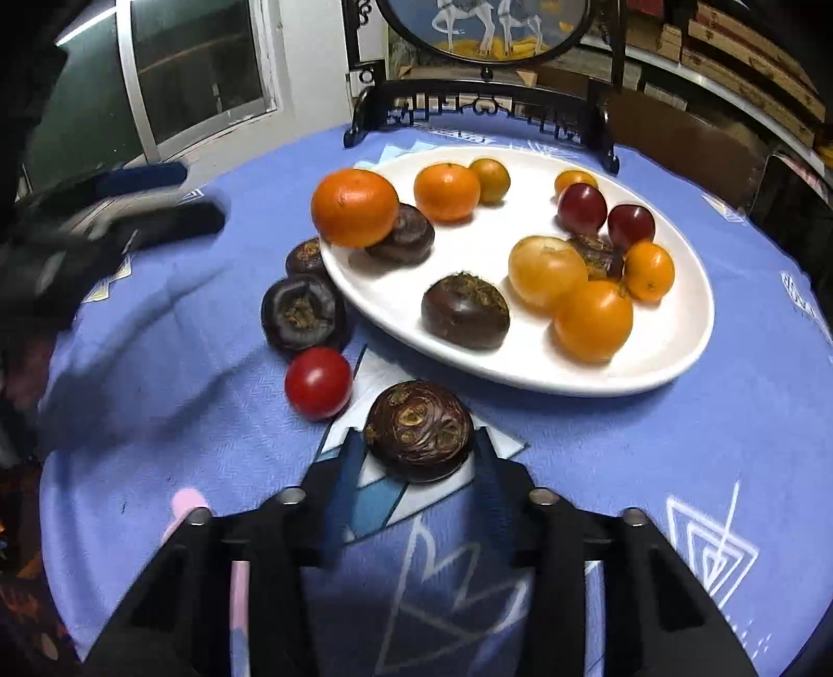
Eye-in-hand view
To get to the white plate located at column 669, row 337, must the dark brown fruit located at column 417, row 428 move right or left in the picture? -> right
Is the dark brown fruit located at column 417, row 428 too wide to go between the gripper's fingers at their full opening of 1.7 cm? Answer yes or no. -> yes
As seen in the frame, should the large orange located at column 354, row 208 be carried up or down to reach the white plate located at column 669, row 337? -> down
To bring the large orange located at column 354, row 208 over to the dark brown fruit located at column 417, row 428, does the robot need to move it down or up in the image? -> down
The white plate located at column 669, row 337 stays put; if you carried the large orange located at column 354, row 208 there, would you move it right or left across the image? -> right
